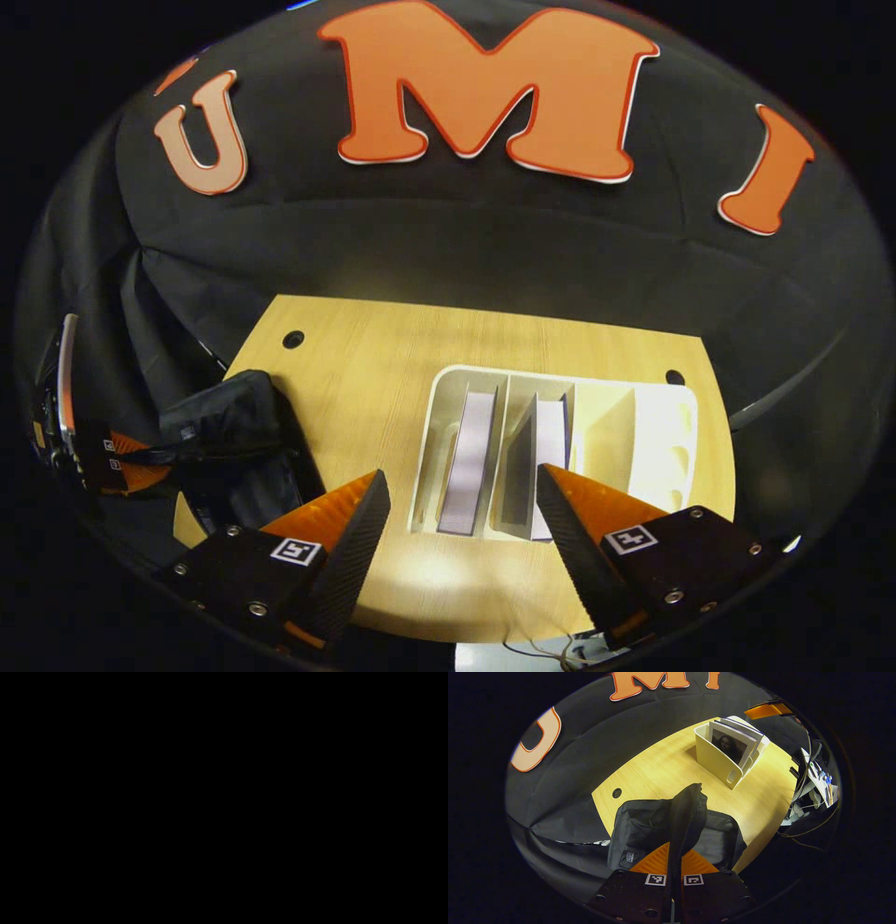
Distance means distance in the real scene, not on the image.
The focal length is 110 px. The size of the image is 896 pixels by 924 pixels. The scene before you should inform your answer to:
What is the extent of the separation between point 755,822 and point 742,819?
0.069m

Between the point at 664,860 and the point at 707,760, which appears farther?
the point at 707,760

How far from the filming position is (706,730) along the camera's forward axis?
351 millimetres

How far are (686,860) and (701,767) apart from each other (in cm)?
47.0

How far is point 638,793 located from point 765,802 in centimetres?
59.0

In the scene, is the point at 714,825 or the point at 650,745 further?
the point at 650,745

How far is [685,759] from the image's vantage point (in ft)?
1.679

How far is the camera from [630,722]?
1.121 feet

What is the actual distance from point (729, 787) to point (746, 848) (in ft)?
0.967

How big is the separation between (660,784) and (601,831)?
66.6cm

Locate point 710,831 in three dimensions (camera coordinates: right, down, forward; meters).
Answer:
(0.133, 0.118, 0.346)

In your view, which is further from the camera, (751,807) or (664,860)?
(751,807)

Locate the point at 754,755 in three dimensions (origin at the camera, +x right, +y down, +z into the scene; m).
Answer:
(0.354, -0.216, 0.345)

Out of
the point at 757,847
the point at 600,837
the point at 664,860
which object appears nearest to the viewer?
the point at 664,860

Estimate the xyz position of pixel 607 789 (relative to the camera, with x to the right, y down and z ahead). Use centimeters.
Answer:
(-34.5, -6.7, 53.0)

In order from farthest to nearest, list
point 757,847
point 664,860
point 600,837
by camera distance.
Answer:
point 600,837 > point 757,847 > point 664,860

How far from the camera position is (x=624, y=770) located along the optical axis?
0.552m

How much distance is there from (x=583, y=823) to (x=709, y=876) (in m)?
0.841

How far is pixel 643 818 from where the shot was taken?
36.9cm

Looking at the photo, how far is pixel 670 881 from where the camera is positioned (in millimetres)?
64

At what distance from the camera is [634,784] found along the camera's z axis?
1.670 ft

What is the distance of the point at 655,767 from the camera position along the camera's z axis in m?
0.523

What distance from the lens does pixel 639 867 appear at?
8.0 centimetres
